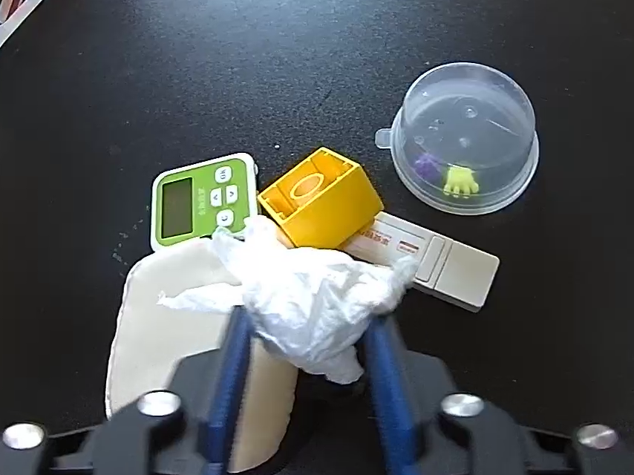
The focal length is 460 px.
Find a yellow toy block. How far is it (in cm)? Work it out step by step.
Position in the image: (322, 198)
Edge pixels: (280, 236), (365, 171)
Size in the image = √((365 − 280)² + (236 − 171)²) = 107 px
True size ≈ 3.4 cm
Depth = focal length × true size ÷ size in the image = 460 × 3.4 ÷ 107 = 14.6 cm
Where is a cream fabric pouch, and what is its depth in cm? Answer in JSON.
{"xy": [166, 320], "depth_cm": 15.2}
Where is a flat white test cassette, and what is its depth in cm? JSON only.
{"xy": [445, 265], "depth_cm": 14.9}
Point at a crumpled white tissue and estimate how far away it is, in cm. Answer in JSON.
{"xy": [315, 302], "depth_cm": 11.4}
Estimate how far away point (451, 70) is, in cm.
16.5
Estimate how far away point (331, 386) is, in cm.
14.8
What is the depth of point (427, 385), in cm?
8.8
